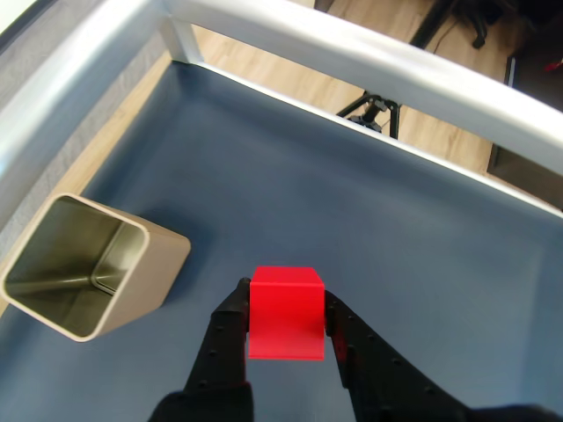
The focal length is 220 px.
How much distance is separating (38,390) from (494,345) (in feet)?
1.43

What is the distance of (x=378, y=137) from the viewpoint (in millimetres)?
221

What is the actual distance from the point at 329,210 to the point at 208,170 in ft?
0.42

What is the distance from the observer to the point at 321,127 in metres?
0.22

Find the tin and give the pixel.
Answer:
[141,280]

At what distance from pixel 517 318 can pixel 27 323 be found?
1.541ft

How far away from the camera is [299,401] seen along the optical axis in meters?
0.20

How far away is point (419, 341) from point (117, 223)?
0.30 m

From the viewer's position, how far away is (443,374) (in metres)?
0.20

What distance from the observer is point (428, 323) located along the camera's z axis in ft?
0.68

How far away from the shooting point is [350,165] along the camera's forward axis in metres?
0.22

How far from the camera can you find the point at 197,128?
8.61 inches

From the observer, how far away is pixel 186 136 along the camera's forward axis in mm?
217

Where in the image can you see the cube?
[287, 314]

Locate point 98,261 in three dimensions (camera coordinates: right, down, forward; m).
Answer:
(-0.161, 0.046, 0.197)

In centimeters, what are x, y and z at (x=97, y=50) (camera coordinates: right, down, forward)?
(-13.0, -11.7, 15.5)
